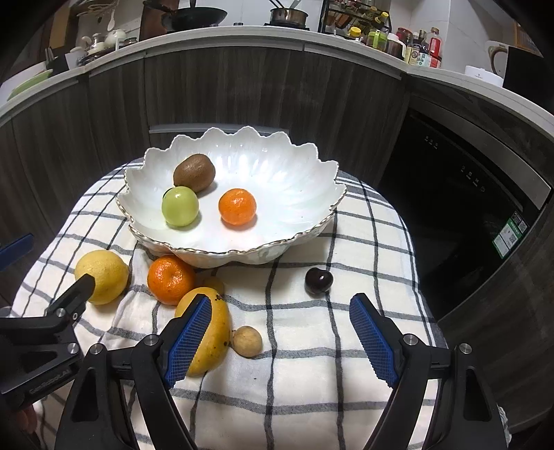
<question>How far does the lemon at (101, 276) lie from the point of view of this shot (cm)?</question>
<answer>I'd estimate 14.3cm.</answer>
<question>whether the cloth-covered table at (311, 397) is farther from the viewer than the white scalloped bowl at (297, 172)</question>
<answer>no</answer>
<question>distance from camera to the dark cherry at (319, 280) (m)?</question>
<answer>Its depth is about 0.205m.</answer>
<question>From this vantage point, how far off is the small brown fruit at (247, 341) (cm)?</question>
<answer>Looks like 15.4cm.</answer>
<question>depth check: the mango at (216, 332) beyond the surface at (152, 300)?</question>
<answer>no</answer>
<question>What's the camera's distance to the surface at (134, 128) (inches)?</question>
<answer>The camera is 26.5in from the surface at (134, 128).</answer>
